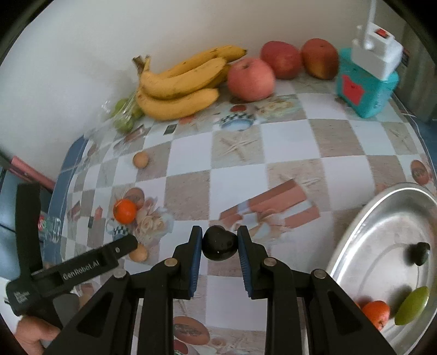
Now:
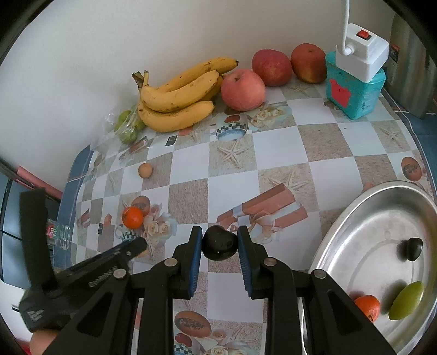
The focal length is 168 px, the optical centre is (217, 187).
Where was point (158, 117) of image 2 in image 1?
[157, 104]
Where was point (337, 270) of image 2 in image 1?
[349, 274]
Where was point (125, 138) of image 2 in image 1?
[121, 126]
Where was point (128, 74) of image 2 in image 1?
[128, 59]
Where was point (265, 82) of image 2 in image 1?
[275, 72]
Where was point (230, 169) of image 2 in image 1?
[235, 162]
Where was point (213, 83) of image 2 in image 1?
[219, 70]
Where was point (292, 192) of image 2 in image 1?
[303, 189]
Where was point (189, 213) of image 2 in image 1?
[188, 209]
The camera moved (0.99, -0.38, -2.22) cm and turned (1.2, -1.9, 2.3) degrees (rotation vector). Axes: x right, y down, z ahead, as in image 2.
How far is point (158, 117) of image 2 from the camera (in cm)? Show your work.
Same point in image 1: (157, 104)
Lens distortion: too large to triangulate
Depth ≈ 28.7 cm
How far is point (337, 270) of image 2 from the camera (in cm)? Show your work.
Same point in image 1: (349, 274)
Lens distortion: too large to triangulate
Depth ≈ 12.7 cm
